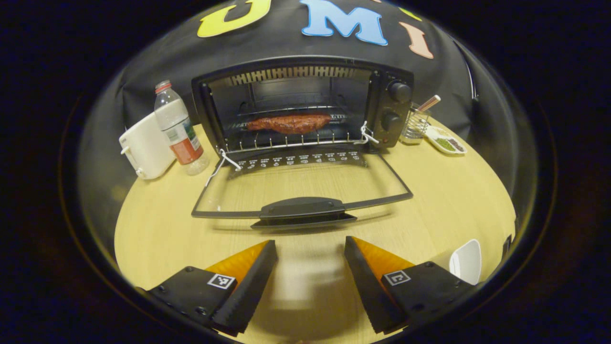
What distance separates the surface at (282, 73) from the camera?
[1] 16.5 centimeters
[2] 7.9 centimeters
[1]
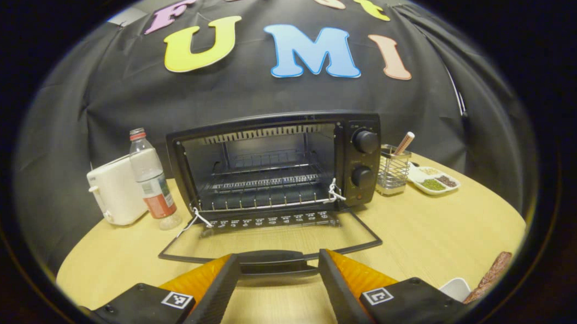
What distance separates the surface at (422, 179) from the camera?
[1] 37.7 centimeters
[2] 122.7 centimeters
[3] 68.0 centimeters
[1]
